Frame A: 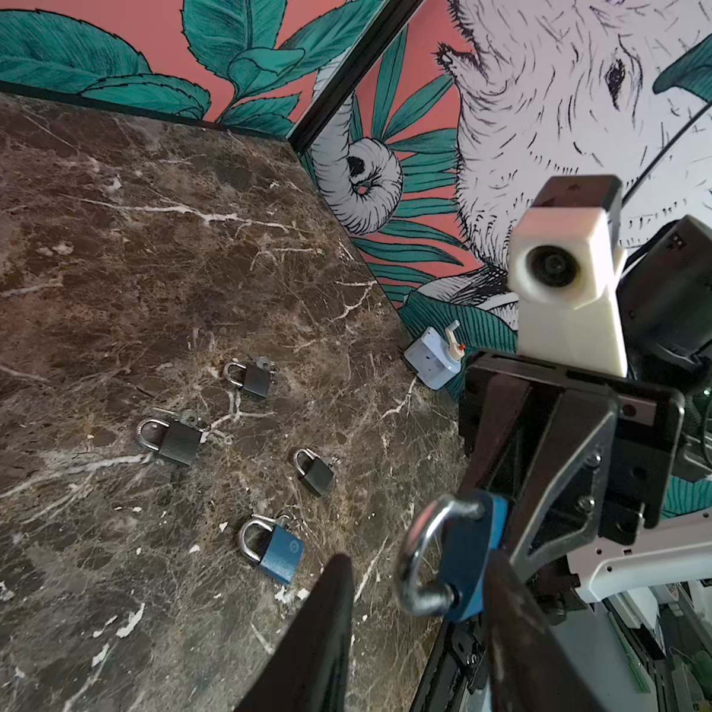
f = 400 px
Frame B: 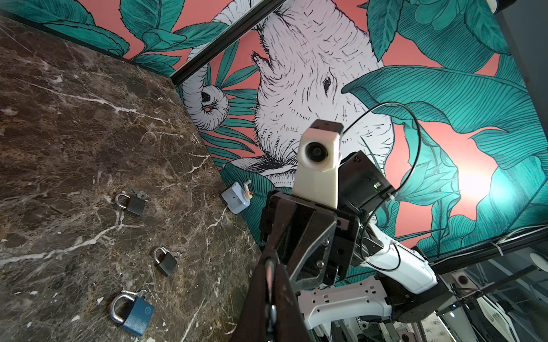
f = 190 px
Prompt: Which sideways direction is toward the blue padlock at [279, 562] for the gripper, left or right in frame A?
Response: left

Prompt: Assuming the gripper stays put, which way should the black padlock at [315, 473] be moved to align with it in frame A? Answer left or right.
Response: right

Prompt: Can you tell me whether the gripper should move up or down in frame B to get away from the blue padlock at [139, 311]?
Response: up

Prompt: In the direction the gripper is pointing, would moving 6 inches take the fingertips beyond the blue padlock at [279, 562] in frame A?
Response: no

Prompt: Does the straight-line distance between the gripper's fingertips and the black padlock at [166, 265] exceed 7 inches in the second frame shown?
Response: yes

